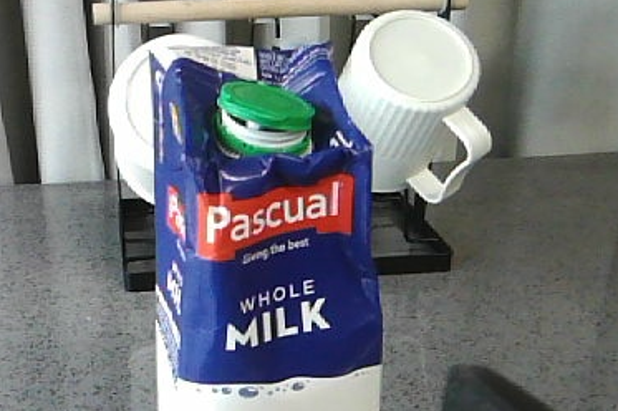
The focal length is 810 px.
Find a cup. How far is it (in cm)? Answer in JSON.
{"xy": [413, 68], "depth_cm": 48.4}
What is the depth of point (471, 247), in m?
0.59
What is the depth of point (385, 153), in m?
0.51
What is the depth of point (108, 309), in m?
0.52
